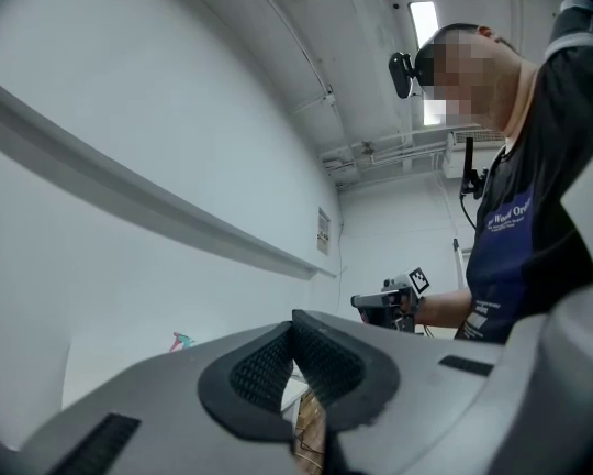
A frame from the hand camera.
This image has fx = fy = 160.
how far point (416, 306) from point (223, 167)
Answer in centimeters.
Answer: Approx. 100.0 centimetres.
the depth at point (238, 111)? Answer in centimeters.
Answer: Approx. 93.0 centimetres.
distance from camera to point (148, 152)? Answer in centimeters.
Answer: Approx. 47.5 centimetres.
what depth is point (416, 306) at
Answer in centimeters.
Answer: Approx. 30.5 centimetres.
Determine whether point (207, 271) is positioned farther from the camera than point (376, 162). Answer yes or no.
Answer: No.
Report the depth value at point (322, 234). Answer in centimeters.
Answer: Approx. 210.7 centimetres.
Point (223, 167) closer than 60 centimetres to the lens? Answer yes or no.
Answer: No.
